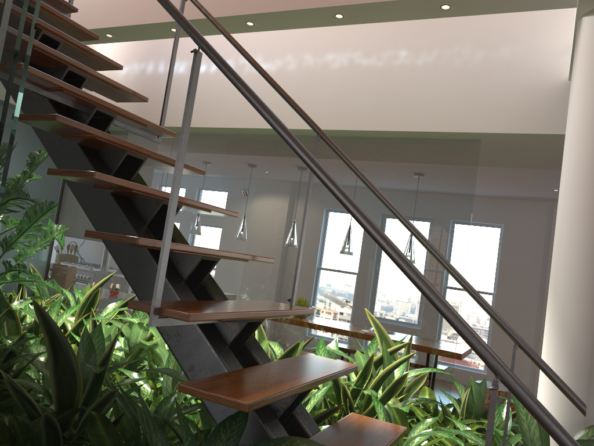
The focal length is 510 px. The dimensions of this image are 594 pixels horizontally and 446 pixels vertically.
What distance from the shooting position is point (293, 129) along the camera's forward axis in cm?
361

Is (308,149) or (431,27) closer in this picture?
(431,27)

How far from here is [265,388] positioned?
4.30ft

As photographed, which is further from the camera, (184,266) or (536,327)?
(536,327)

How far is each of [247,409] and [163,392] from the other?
124 centimetres

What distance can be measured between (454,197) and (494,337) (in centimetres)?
474

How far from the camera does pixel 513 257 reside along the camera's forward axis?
7255 mm

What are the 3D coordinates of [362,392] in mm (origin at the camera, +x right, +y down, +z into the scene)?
(331, 860, 2606)

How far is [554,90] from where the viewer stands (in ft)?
9.51

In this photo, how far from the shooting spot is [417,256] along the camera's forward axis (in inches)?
128

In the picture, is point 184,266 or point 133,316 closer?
point 184,266

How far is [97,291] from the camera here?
3.00 m

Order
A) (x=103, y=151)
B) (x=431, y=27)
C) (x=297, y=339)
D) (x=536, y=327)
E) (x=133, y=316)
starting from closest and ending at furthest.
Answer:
(x=103, y=151)
(x=133, y=316)
(x=431, y=27)
(x=297, y=339)
(x=536, y=327)

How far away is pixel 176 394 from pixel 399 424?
1.03m

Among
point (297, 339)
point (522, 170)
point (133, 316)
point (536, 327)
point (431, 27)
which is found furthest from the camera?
point (536, 327)

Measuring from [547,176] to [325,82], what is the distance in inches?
106

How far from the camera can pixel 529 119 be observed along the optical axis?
294 centimetres

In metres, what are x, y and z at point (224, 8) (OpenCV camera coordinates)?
(-0.42, -1.26, 3.01)

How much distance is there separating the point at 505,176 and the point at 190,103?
179 inches

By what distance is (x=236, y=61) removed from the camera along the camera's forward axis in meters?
3.87

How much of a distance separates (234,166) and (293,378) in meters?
2.66

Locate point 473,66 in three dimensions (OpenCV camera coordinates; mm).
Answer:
(1066, -946, 3113)

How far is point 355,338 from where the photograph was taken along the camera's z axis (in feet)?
11.0
